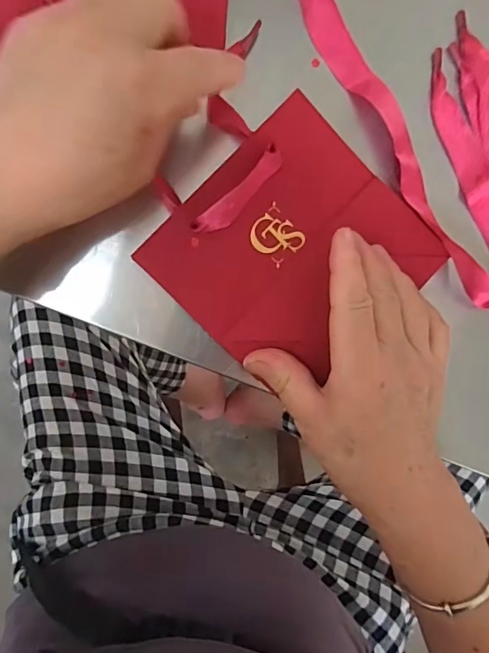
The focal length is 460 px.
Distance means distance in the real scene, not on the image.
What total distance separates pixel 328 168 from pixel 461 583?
0.24 metres

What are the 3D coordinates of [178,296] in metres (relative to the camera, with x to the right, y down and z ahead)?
(-0.039, -0.018, 0.267)

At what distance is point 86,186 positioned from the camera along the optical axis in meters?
0.19

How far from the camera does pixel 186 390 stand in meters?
0.78

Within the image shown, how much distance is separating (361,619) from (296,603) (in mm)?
114

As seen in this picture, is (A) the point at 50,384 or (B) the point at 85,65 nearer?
(B) the point at 85,65

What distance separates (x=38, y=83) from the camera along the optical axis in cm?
18.2

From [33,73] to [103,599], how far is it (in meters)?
0.33

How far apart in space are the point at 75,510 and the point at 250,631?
7.67 inches

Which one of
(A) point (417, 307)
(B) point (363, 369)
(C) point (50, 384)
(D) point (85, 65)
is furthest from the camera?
(C) point (50, 384)

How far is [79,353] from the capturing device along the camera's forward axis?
0.46 meters

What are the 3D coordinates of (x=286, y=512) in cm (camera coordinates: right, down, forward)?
(4.4, 19.6, 48.5)

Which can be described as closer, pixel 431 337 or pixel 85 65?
pixel 85 65

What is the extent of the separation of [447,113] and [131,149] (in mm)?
207

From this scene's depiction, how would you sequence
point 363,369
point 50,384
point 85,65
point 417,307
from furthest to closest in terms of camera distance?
1. point 50,384
2. point 417,307
3. point 363,369
4. point 85,65

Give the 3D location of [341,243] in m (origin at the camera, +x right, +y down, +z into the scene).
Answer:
(0.051, -0.044, 0.241)

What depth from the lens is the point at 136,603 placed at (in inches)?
13.14

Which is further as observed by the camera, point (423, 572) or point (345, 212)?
point (345, 212)

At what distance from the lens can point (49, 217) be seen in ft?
0.63

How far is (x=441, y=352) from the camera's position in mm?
264

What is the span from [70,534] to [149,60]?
40.6 cm

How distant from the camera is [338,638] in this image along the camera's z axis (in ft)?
1.18

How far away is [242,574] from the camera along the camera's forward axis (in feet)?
1.21
